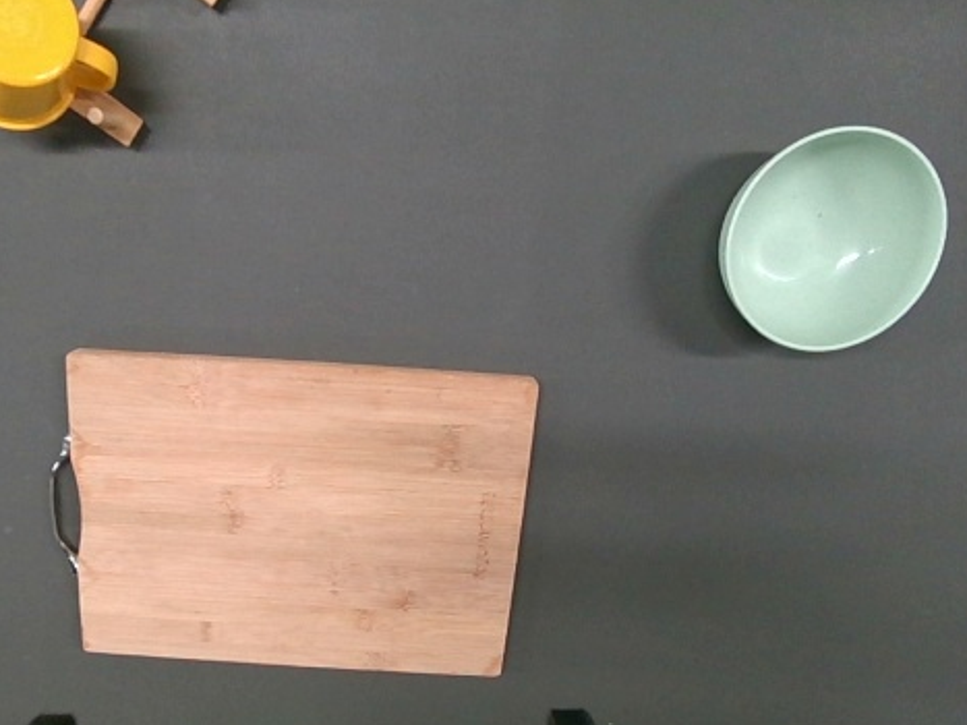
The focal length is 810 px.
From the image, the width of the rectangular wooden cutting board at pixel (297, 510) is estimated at 12.9 inches.
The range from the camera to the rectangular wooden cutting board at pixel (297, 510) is 23.4 inches.
